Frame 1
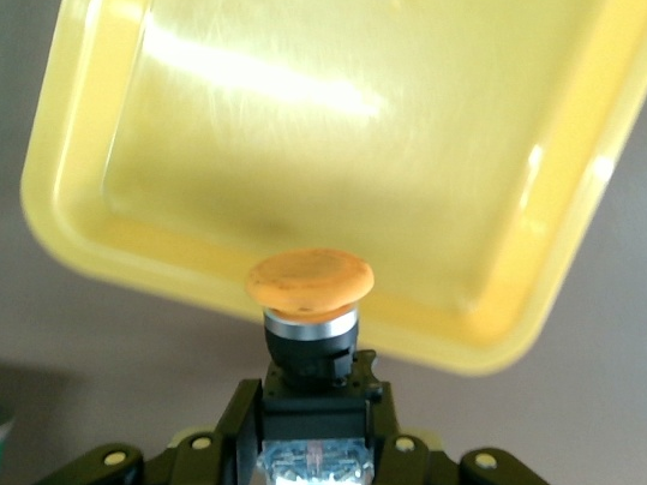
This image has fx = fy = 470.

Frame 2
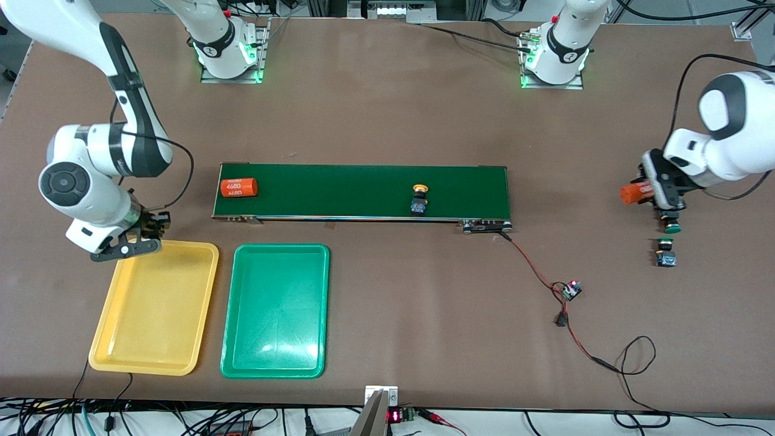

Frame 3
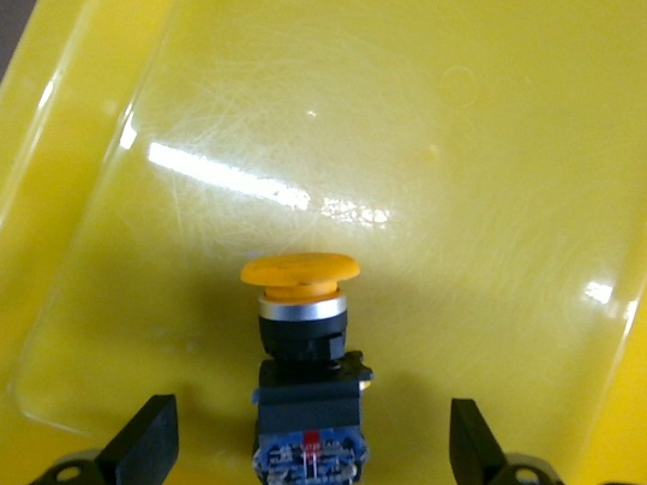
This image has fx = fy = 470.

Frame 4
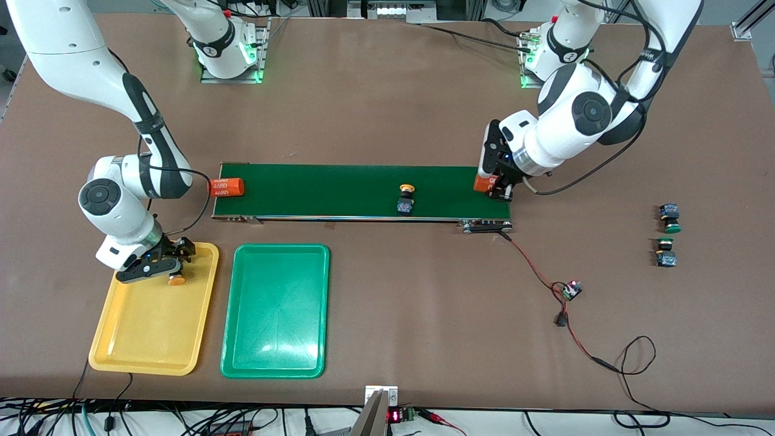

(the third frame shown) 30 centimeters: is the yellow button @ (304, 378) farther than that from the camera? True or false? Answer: False
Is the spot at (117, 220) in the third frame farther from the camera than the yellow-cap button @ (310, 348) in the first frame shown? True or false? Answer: True
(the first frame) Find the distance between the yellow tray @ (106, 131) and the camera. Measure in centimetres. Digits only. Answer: 22.3
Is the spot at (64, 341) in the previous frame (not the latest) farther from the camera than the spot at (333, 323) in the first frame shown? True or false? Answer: True
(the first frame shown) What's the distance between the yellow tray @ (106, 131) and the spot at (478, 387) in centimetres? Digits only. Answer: 25.5
